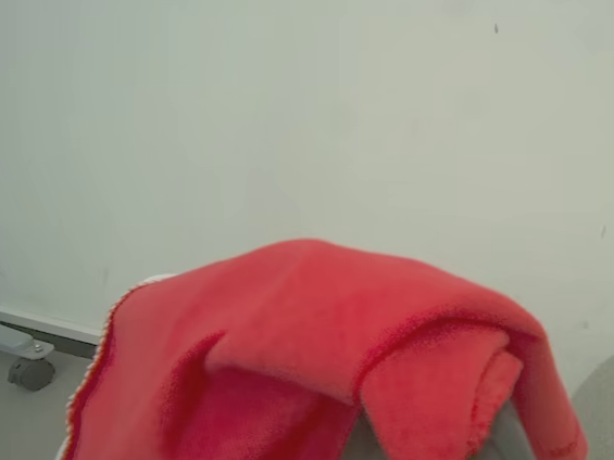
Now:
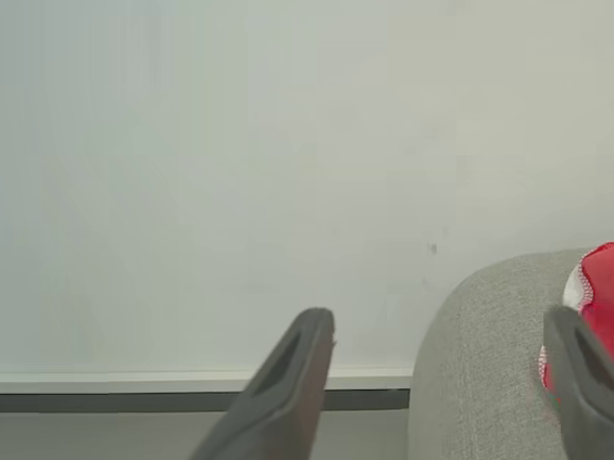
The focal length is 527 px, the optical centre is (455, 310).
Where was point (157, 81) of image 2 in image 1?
[408, 172]
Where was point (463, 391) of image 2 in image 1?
[613, 433]
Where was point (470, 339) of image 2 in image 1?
out of view
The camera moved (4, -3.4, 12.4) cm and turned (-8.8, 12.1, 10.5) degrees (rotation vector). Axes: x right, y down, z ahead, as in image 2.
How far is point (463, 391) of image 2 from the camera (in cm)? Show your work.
In image 1: (613, 433)
Lens distortion: small
Corrected for the turn = (613, 433) rotated by (8.8, -12.1, -10.5) degrees = (507, 328)
Shift in y = 328 - 391 = -63 px
Pixels from centre = 328 - 310 = 18 px
Depth = (focal length × move down - pixels from centre × move ahead) / shift = (527 × (-3.4) - 18 × 12.4) / (-63) = (-1791.8 - 223.2) / (-63) = -2015 / (-63) = 32.0 cm
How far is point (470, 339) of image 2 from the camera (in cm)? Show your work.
In image 1: out of view, so can't triangulate
Estimated depth ≈ 35.9 cm
